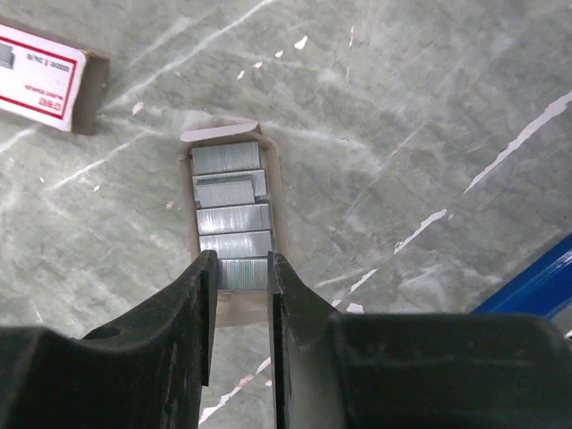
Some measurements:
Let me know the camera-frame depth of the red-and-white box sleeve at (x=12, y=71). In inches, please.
The range from the camera to the red-and-white box sleeve at (x=12, y=71) is 6.5 in.
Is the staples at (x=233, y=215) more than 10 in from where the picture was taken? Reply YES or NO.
NO
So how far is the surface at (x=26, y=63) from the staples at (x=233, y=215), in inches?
The vector from the surface at (x=26, y=63) to the staples at (x=233, y=215) has a length of 4.5 in.
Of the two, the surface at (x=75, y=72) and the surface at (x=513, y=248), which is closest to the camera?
From the camera's viewpoint, the closer of the surface at (x=75, y=72) and the surface at (x=513, y=248) is the surface at (x=75, y=72).
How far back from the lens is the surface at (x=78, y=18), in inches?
From the lens, the surface at (x=78, y=18) is about 6.9 in away.
